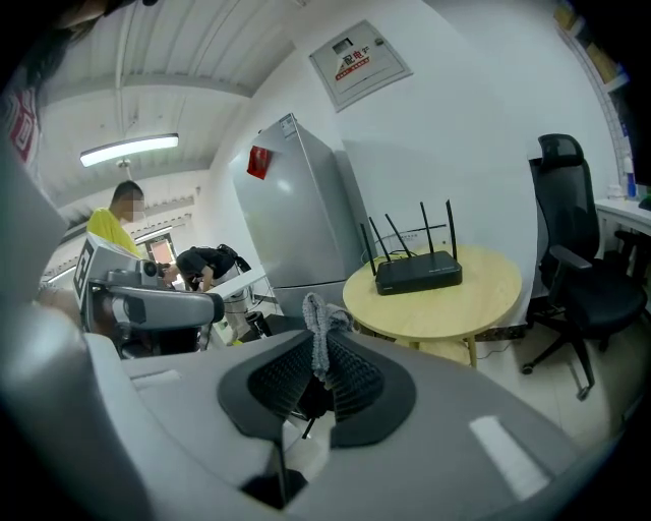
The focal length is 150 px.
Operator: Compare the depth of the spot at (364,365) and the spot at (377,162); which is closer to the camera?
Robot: spot at (364,365)
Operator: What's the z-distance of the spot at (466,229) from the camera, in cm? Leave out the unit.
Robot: 54.3
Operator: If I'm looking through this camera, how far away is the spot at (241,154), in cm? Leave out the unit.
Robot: 64.6
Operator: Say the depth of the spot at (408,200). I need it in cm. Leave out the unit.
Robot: 65.9
